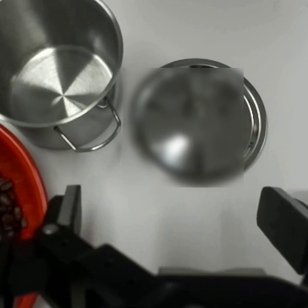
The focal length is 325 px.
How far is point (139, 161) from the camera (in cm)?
24.3
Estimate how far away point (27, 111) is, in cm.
24.2
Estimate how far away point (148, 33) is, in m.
0.265
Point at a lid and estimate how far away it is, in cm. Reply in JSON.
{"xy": [200, 129], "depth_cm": 24.3}
